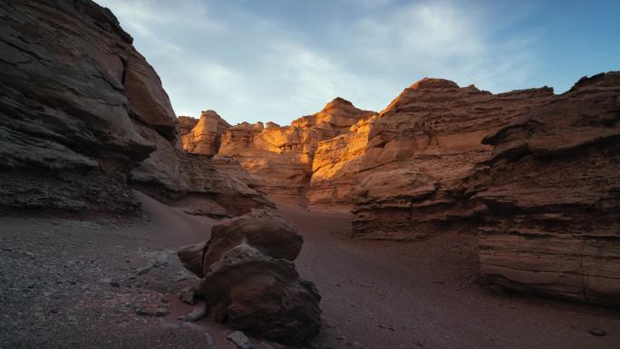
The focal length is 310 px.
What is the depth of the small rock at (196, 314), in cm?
374.4
